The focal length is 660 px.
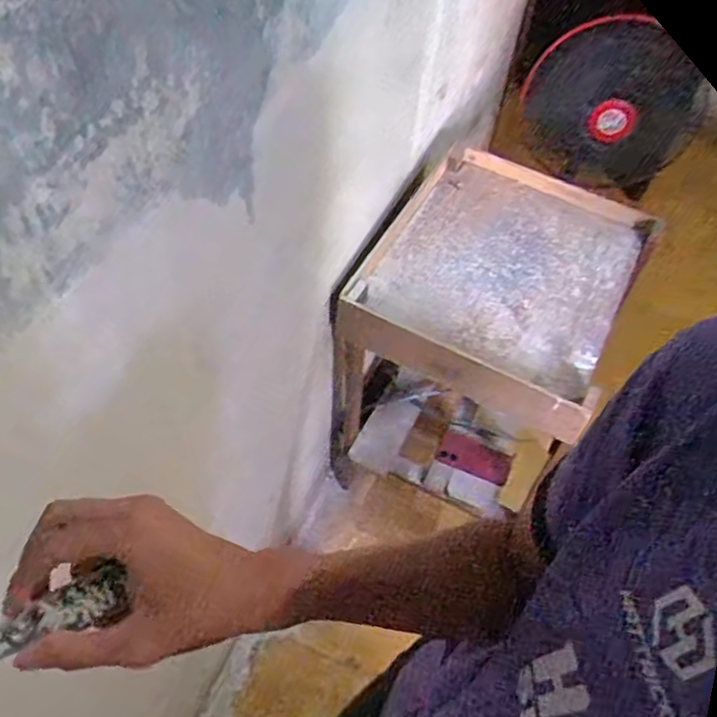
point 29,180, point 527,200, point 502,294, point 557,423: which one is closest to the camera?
point 29,180

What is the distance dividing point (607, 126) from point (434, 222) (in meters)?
0.707

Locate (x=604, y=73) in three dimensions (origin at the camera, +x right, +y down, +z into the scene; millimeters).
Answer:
(686, -795, 1850)

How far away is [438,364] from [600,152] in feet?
3.895

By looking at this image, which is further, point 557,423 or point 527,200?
point 527,200

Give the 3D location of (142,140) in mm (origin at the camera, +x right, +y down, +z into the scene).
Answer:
(-170, -171, 522)

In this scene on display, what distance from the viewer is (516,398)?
1131 mm

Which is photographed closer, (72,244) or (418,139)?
(72,244)

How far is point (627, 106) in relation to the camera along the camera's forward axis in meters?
1.681

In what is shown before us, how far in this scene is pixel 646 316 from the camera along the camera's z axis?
126.3cm

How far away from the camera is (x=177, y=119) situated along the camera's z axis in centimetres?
54.7

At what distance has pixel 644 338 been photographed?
1.220 m

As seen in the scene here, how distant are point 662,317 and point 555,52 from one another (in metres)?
0.868

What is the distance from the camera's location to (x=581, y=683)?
343 mm

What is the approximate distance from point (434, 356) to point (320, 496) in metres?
0.700

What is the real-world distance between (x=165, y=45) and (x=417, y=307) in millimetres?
745

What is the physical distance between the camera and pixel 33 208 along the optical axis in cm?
44.1

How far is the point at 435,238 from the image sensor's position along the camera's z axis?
1.306 metres

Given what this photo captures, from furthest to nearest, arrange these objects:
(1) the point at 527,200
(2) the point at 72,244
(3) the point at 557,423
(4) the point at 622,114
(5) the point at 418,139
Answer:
(4) the point at 622,114 → (5) the point at 418,139 → (1) the point at 527,200 → (3) the point at 557,423 → (2) the point at 72,244

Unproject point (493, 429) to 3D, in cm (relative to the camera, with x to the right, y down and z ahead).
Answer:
(33.2, 17.4, 163.3)

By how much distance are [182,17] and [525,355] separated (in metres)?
0.815

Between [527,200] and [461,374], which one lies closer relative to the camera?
[461,374]

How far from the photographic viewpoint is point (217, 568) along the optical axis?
383 millimetres
